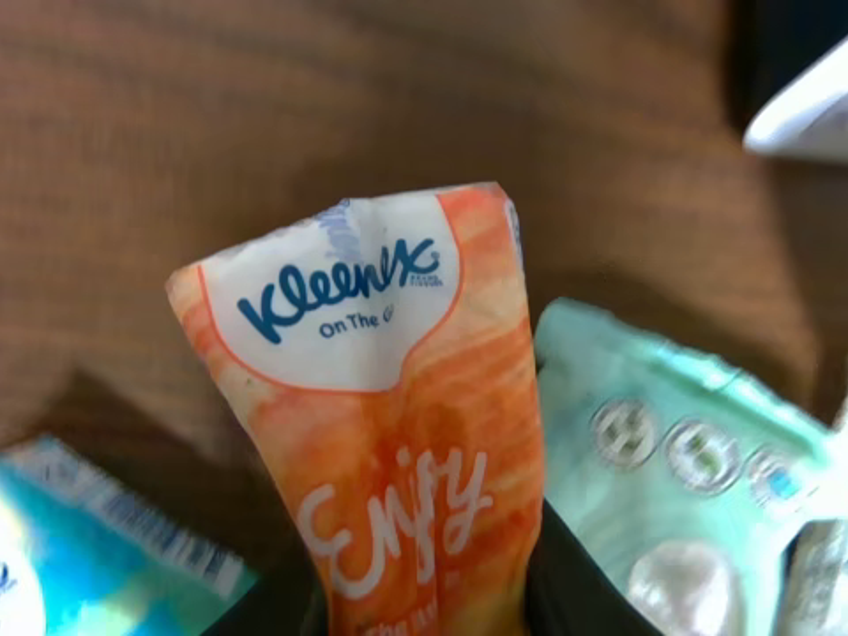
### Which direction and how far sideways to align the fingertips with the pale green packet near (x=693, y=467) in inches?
2.1 right

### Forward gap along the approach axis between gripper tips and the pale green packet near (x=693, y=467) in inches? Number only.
0.7

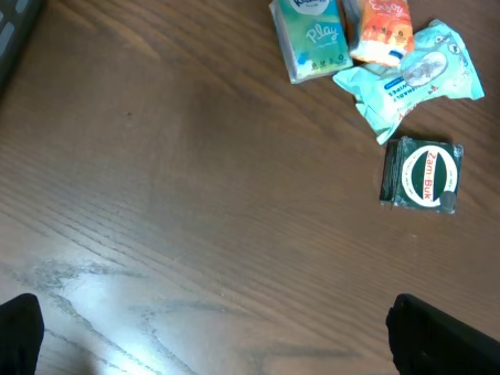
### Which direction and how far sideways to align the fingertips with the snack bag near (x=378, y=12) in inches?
5.3 right

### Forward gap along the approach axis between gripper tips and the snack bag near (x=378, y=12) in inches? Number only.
9.9

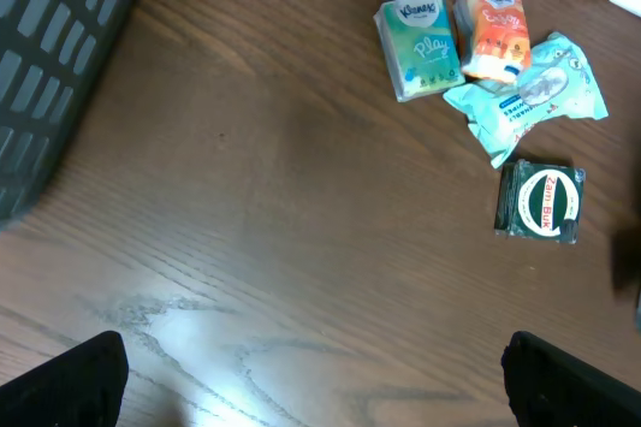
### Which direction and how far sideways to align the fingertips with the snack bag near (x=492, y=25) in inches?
5.3 right

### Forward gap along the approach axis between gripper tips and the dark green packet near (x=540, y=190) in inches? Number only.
9.0

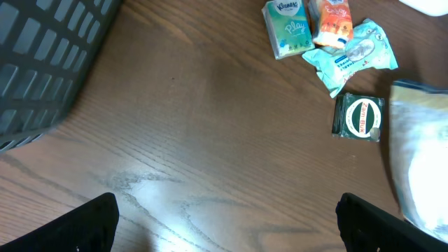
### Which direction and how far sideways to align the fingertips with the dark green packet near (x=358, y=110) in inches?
7.5 right

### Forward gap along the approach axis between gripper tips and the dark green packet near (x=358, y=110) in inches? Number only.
9.0

